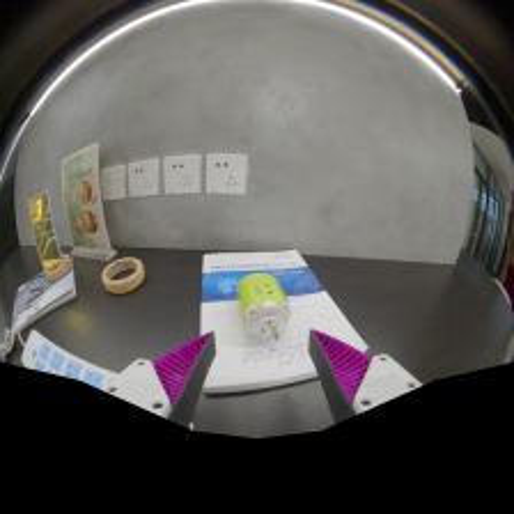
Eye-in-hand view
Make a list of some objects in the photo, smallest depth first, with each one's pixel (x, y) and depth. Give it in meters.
1. white blue book: [242, 363]; 0.213 m
2. green electric motor: [265, 306]; 0.223 m
3. beige tape roll: [129, 285]; 0.324 m
4. white wall socket: [113, 180]; 0.386 m
5. white wall socket: [143, 175]; 0.390 m
6. white wall socket: [182, 175]; 0.399 m
7. white wall socket: [226, 173]; 0.402 m

